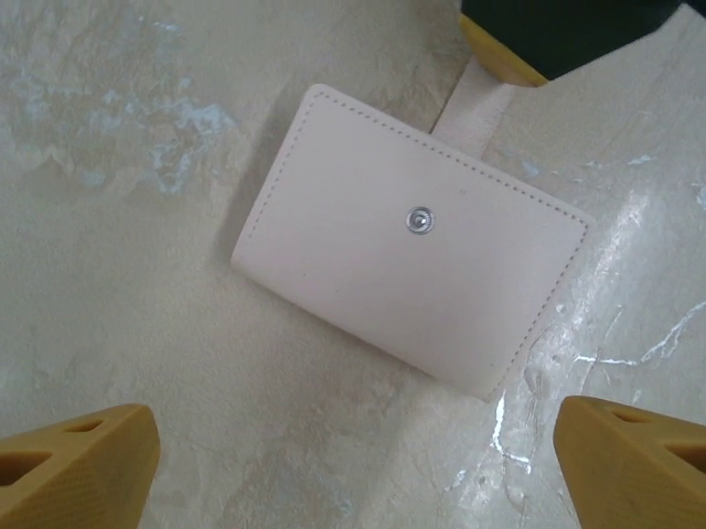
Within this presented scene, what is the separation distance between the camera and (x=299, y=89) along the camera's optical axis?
176 mm

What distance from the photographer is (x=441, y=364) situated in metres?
0.149

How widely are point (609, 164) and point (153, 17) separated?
19.7 centimetres

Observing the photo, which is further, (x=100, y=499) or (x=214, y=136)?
(x=214, y=136)

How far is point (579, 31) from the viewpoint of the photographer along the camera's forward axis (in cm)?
11.6

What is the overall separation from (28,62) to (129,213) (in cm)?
7.9

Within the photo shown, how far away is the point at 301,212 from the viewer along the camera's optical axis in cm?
14.6

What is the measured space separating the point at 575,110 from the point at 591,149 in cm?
1.7

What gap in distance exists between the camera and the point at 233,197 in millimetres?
173

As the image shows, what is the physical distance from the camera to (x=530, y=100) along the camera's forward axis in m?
0.173

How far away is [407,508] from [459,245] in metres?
0.103

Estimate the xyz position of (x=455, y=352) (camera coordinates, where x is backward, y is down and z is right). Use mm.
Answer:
(-147, 31, 37)

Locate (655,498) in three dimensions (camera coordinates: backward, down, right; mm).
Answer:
(-65, 36, 47)

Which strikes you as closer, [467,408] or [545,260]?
[545,260]

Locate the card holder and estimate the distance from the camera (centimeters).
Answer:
(408, 265), 14.4 centimeters

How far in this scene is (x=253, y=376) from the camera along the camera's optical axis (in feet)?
0.551

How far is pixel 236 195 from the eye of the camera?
17.3 cm

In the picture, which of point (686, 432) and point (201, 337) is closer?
point (686, 432)
